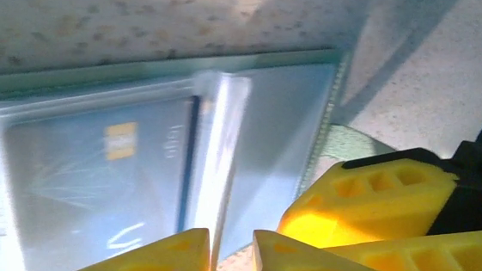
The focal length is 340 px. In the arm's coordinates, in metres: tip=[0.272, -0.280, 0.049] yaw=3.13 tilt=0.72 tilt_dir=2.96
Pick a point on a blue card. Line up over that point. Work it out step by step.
Blue card: pixel (99, 176)
Going straight down, the gripper lands at: (171, 187)
Offset right in the image: about -0.021 m
Offset up in the image: about 0.018 m
Image right, in the arm's axes = (cos(yaw), sin(yaw)) = (cos(3.13), sin(3.13)) = (-1.000, 0.012)
Image up, in the arm's axes = (-sin(yaw), cos(yaw)) = (-0.012, -1.000)
Move = offset right * image right + offset up * image up = -0.021 * (-1.000, 0.012) + 0.018 * (-0.012, -1.000) = (0.021, -0.018) m
Goal = tip + move = (0.272, -0.280) + (0.021, -0.018) = (0.293, -0.298) m
Length of the move = sqrt(0.021^2 + (-0.018)^2) = 0.028 m
Lined up before moving (within 0.02 m)? 0.028 >= 0.02, so no
